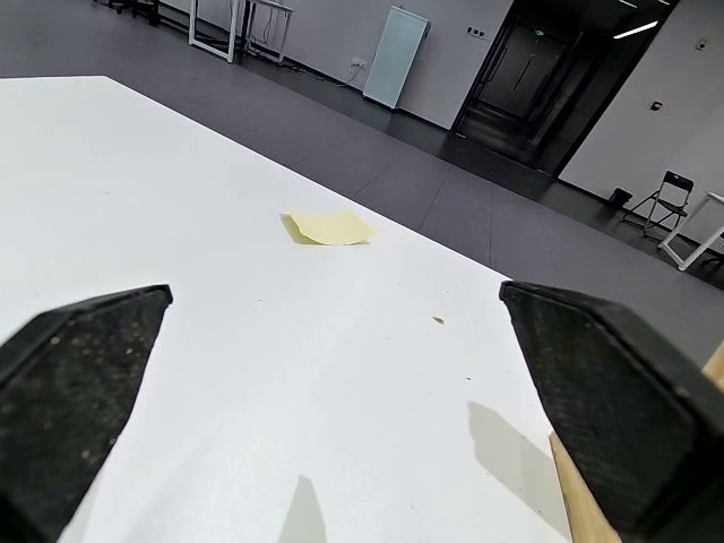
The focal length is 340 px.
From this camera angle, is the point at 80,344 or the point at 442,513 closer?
the point at 80,344

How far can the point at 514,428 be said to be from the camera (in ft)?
0.705

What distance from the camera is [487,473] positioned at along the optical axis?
184 mm

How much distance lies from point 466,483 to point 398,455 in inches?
1.49

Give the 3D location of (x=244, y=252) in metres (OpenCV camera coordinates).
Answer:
(-0.083, -0.021, 0.264)

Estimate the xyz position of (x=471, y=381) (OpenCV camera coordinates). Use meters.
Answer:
(0.081, 0.069, 0.234)

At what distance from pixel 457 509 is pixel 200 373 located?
14.1 centimetres

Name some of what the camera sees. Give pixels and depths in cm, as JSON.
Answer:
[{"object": "table", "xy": [171, 204], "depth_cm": 28.2}]

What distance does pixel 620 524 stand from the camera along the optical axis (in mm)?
58

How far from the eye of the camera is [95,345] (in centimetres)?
6.8

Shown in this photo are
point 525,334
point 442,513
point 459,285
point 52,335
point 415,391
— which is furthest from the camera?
point 459,285

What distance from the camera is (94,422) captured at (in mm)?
68

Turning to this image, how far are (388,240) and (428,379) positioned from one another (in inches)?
6.99

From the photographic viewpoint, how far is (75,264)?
0.665 ft

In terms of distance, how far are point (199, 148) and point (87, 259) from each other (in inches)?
8.65

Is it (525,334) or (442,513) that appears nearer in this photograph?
(525,334)

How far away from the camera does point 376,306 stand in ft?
0.872

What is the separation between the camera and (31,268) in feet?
0.624
